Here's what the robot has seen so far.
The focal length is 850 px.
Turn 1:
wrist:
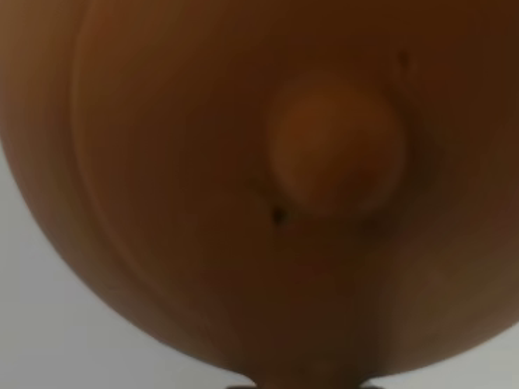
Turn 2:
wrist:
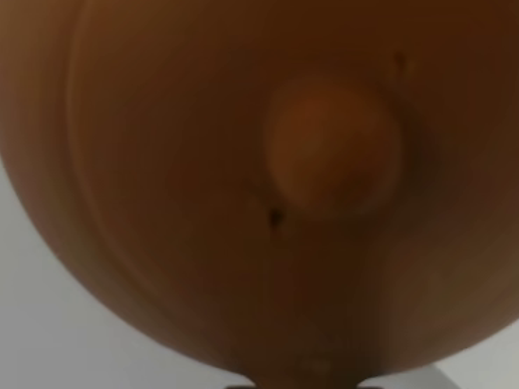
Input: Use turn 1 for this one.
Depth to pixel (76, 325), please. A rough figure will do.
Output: 36 cm
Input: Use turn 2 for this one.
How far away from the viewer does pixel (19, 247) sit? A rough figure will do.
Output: 36 cm
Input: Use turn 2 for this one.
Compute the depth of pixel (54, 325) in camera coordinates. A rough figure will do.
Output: 36 cm
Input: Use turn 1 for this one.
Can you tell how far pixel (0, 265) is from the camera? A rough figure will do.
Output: 35 cm
